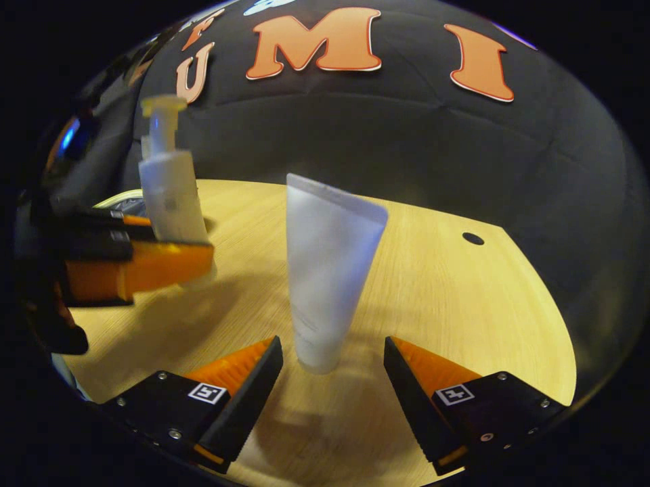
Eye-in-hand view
Please report the distance between the lens and the point at (281, 133). Roughly is fine.

52 centimetres

Is the point at (172, 317) further back in the scene than the point at (437, 107)?

No

For this photo, is the point at (389, 126) or the point at (470, 217) closer to the camera?

The point at (389, 126)

How far from the camera would you say the point at (503, 256) is? Roughly is fine.

34 centimetres

What's the distance from my viewpoint to the point at (432, 111)? Roughly is fine.

36 centimetres

